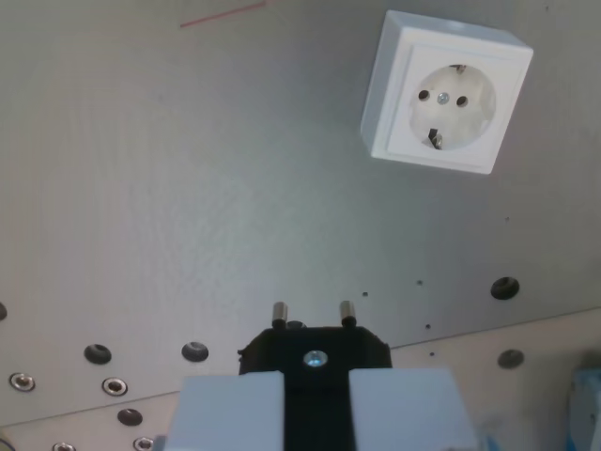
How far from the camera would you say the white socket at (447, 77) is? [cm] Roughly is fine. 27
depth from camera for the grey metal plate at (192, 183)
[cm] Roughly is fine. 34
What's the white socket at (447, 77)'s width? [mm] 71
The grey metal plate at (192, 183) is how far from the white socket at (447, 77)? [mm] 155
